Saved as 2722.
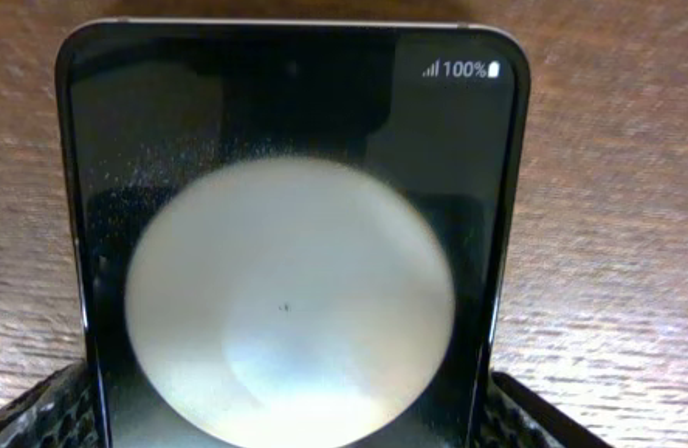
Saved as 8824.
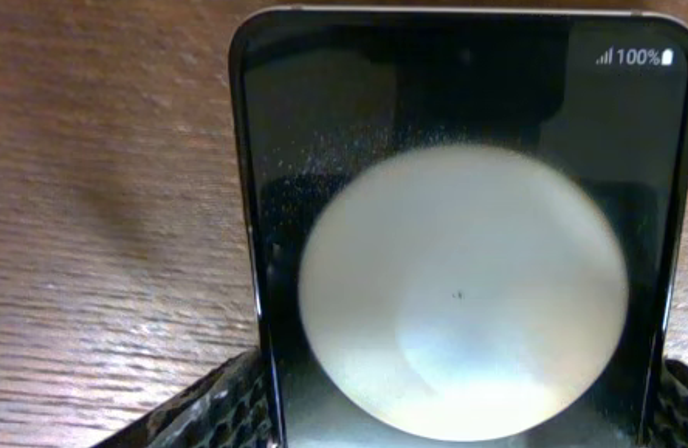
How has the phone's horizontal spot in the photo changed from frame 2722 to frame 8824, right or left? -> Right
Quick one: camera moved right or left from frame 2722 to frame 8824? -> Left
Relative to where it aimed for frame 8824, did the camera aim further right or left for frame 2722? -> Right
